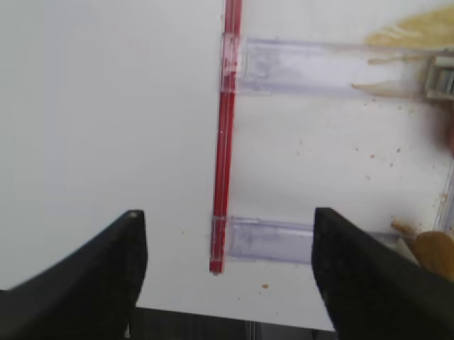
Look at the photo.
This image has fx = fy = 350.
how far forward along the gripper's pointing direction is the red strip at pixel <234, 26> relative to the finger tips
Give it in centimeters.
14.1 cm
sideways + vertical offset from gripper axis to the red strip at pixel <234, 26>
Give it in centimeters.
0.5 cm right, then 6.4 cm up
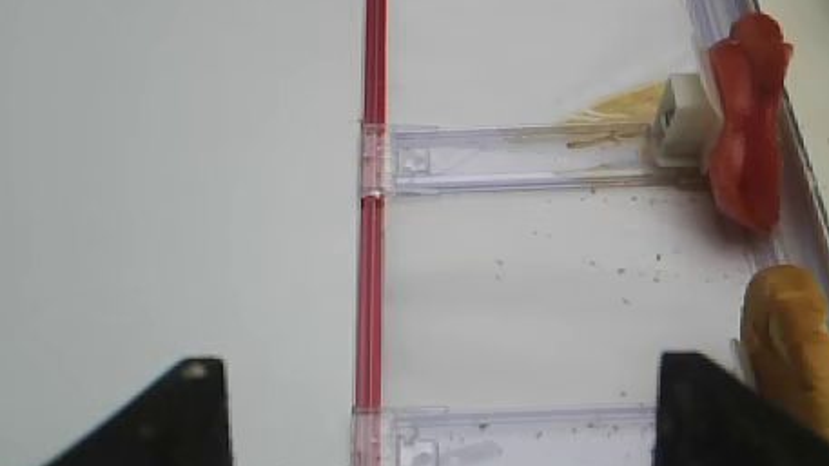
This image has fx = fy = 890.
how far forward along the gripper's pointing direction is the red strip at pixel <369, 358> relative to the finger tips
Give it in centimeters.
20.6 cm
